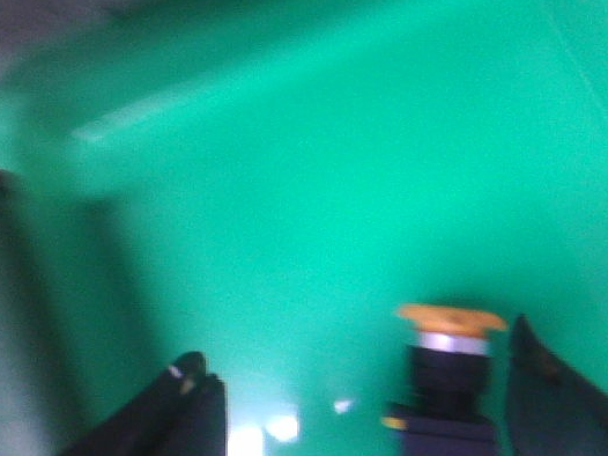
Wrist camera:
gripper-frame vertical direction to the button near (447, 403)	down
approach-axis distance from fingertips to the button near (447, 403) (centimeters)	6.4
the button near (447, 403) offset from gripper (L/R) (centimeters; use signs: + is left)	-3.0
